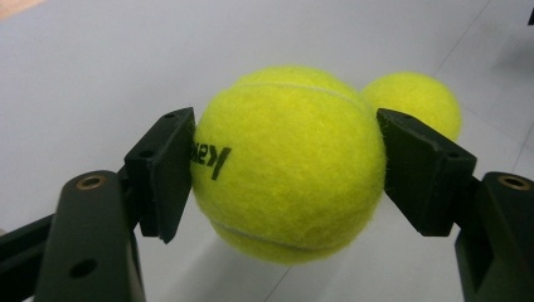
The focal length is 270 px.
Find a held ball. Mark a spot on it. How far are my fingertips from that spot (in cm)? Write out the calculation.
Where the fingertips would meet: pixel (278, 139), depth ≈ 10.8 cm
Held ball: pixel (417, 98), depth ≈ 15.4 cm
Forward = object depth - fingertip depth = 15.4 - 10.8 = 4.6 cm
Right of the fingertips ≈ 8.0 cm
Down from the fingertips ≈ -2.5 cm
Total distance = √(forward² + right² + down²) = √(4.6² + 8.0² + (-2.5)²) = 9.6 cm
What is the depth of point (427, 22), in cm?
28.9
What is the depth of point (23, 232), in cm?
6.6
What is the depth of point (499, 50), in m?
0.281
